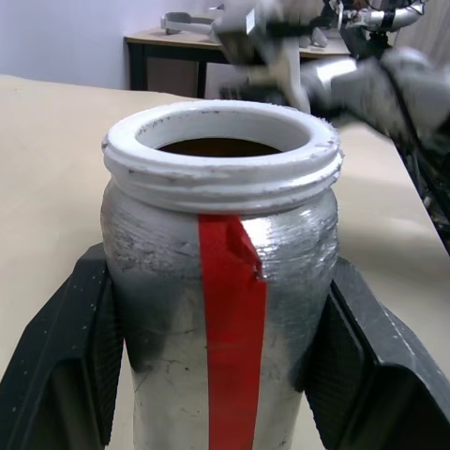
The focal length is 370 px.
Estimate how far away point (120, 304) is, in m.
0.072
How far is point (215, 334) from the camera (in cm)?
6.2
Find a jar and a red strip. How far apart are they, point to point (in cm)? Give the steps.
Jar: pixel (221, 241), depth ≈ 5.7 cm
Red strip: pixel (232, 278), depth ≈ 5.8 cm
Difference in the image plane ≈ 0.6 cm
Depth difference = 5.8 − 5.7 = 0.1 cm
Distance = √(difference in the image plane² + depth difference²) = √(0.6² + 0.1²) = 0.6 cm
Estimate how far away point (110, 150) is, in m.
0.063
